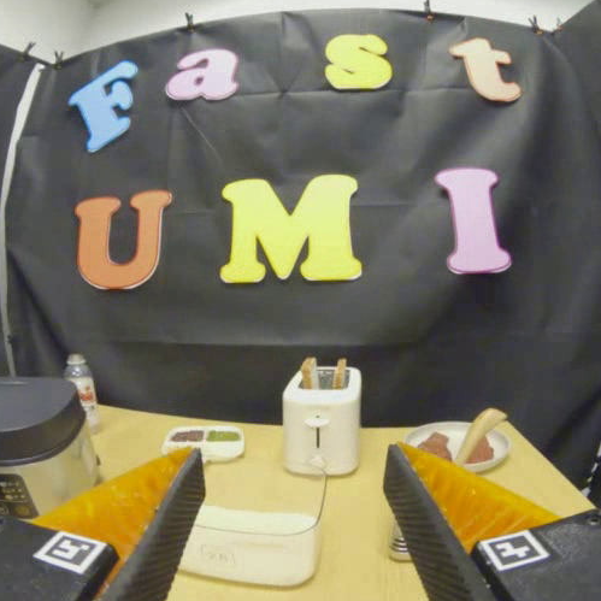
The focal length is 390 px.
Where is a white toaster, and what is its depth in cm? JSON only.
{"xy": [317, 410], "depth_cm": 57.8}
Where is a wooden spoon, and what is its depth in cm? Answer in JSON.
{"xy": [489, 418], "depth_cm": 39.6}
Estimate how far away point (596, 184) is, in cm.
77.7
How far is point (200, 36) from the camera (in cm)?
97.1
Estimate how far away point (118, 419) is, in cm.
83.0
